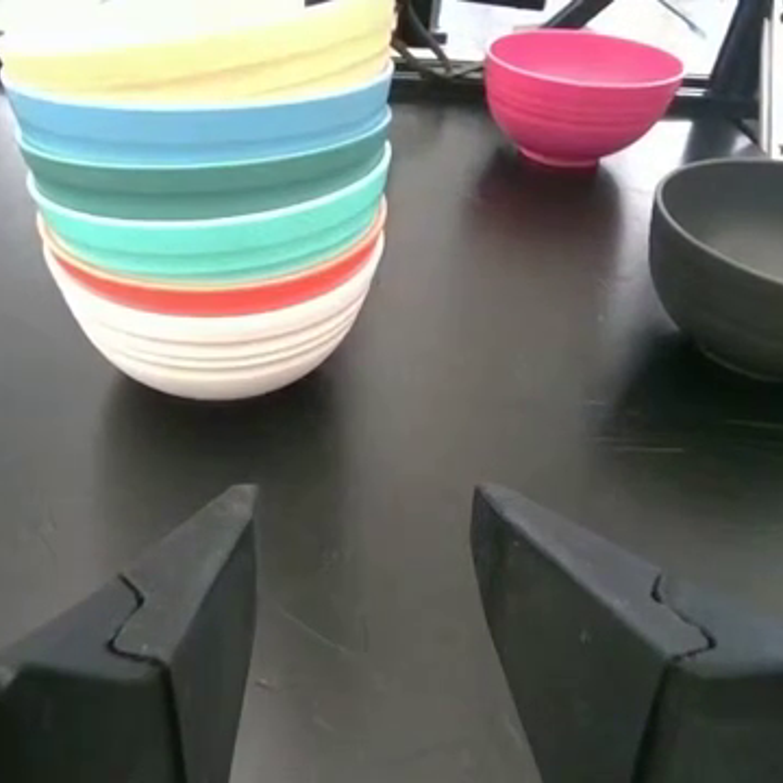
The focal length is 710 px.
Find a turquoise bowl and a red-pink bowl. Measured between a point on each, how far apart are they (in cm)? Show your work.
Turquoise bowl: at (253, 246), depth: about 24.5 cm
Red-pink bowl: at (583, 85), depth: about 47.9 cm
Gap in the image plane: about 26.4 cm
Depth gap = 47.9 - 24.5 = 23.4 cm
Straight-line distance = sqrt(gap in the image plane^2 + depth gap^2) = sqrt(26.4^2 + 23.4^2) = 35.3 cm
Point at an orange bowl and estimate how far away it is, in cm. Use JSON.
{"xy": [148, 294], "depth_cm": 25.6}
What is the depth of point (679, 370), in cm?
36.7
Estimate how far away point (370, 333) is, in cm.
38.4
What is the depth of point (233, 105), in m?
0.21
